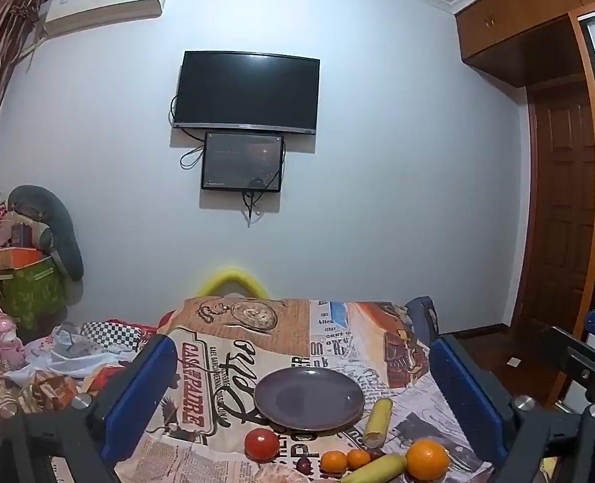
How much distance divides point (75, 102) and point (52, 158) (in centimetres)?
34.3

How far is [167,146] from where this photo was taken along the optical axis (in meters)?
1.418

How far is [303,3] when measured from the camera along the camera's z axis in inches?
55.97

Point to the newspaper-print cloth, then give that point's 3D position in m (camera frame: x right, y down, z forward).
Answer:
(224,470), at (-0.100, 0.306, 0.314)

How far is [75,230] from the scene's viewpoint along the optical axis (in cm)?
135.8

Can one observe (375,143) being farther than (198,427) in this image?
Yes

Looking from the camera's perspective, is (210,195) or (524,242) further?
(524,242)

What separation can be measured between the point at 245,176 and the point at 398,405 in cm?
122.2

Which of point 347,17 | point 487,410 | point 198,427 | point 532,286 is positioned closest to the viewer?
point 487,410

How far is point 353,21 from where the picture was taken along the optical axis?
149.0 cm

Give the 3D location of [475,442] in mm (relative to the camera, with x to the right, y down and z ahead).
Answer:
(56, 64, 68)

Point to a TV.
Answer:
[247, 93]

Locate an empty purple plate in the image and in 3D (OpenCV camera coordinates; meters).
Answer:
[309, 397], at (0.021, 0.281, 0.497)

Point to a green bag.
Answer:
[26,285]

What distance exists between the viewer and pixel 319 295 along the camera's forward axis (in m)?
1.685

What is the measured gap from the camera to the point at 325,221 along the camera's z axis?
5.355 ft

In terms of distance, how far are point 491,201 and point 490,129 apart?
1.729 feet

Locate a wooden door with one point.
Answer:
(566,208)

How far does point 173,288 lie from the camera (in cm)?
152.0

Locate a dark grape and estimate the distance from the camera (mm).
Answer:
[303,464], 326 mm

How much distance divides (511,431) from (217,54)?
1.702 meters

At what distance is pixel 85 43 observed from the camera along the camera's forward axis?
1.202 m

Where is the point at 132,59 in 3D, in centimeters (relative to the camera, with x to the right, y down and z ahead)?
(-92.9, -102.7, 129.6)
